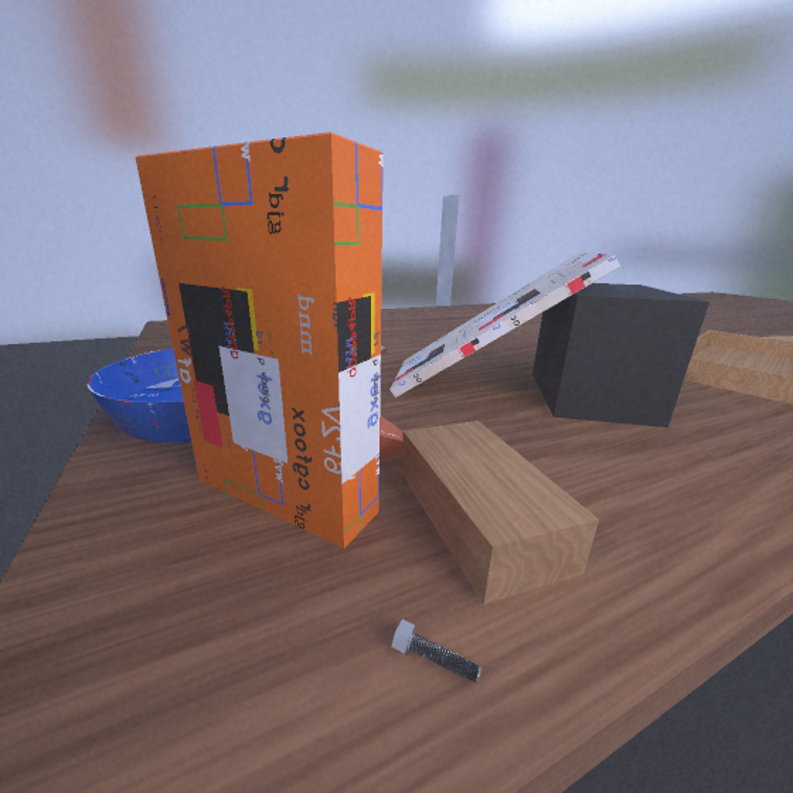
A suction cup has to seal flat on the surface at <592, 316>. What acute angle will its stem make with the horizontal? 0°
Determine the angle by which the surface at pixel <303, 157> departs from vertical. 0°
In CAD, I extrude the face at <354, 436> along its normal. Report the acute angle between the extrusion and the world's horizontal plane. 0°
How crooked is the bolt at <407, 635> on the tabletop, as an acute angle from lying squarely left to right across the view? 27°
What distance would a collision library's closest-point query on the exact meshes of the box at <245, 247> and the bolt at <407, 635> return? 49 mm
